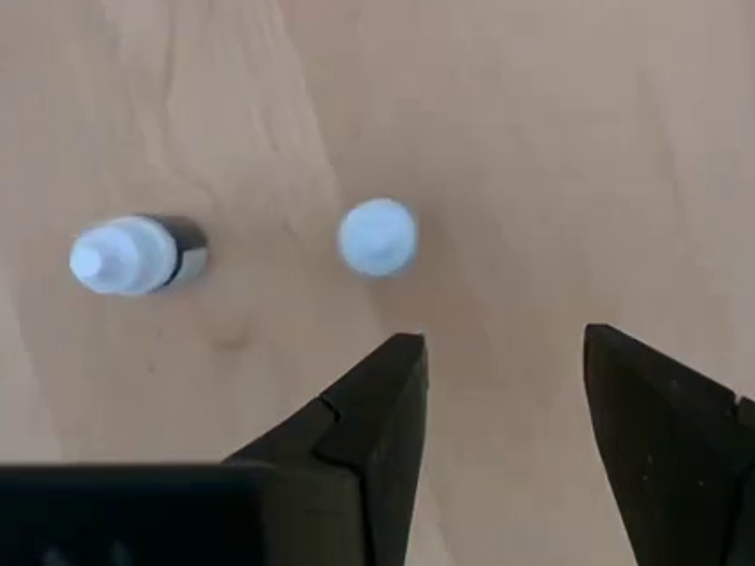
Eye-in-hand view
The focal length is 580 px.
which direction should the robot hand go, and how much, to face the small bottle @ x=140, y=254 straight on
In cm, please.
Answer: left by 7.6 centimetres / up by 1.3 centimetres
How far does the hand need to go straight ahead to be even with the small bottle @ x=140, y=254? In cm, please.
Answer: approx. 1.5 centimetres
